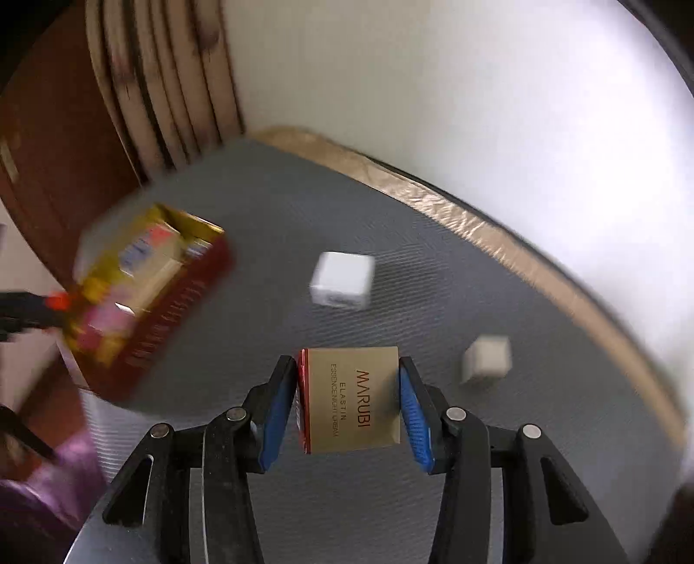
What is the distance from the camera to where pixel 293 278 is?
291 mm

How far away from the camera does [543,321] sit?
0.246 metres

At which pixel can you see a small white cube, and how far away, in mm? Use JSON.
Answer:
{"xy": [486, 358], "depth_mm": 201}

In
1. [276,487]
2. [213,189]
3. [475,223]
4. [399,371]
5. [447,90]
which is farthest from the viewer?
[213,189]

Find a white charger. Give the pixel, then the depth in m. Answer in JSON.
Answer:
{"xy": [343, 280], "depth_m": 0.254}

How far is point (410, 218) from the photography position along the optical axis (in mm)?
343

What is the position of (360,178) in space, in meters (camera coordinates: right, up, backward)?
(0.028, 0.199, -0.403)

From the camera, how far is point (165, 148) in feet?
2.113

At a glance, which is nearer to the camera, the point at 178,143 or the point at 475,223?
the point at 475,223

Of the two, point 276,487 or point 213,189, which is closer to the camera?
point 276,487

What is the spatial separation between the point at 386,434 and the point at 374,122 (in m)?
0.447

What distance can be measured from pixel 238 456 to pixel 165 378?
0.234m

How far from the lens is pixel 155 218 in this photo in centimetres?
31.3

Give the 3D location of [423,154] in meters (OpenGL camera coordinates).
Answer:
(0.120, 0.218, -0.342)

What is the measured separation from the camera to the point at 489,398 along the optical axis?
0.682 feet

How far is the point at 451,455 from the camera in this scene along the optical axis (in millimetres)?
62

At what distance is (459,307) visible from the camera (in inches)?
10.34

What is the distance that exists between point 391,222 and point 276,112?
20.41 inches

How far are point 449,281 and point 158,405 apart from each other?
343 millimetres
